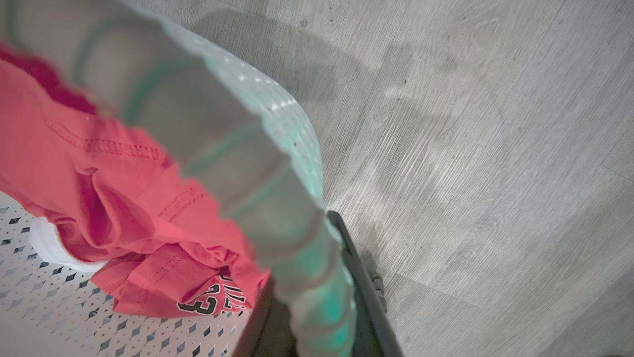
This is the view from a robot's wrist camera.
Can you tell how far the spot at [473, 16] is from the camera?
Answer:
~32.4 cm
What's the distance from my viewpoint to the spot at [378, 132]?
Answer:
~39.1 cm
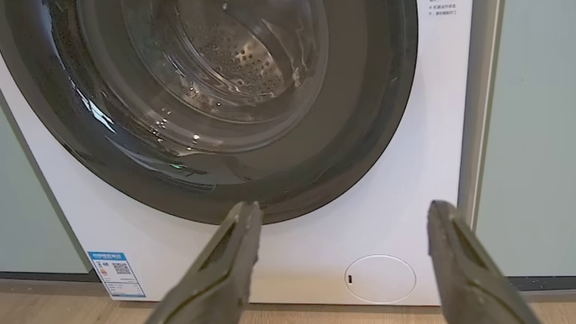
Can you tell how far the spot at [506, 22] is from the camera?
Answer:
~44.1 cm
What's the distance from my viewpoint to the spot at [341, 7]?
Answer:
~43.7 cm
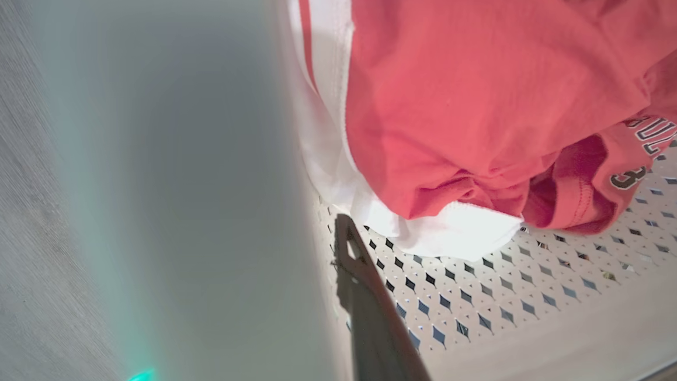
Can you tell how far the spot at [173, 305] is from the camera?
Answer:
~46.2 cm
What's the distance from my viewpoint to the spot at [225, 163]?
Answer:
~39.5 cm
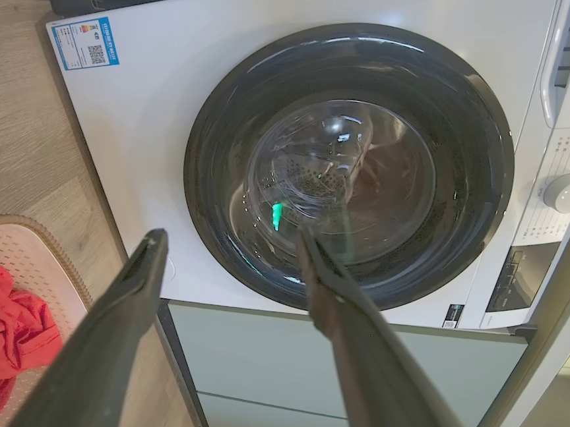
Can you tell how far the spot at [549, 90] is from the camera?
Answer:
~43.0 cm
What's the distance from my viewpoint to the spot at [357, 398]?
Answer:
~6.8 cm
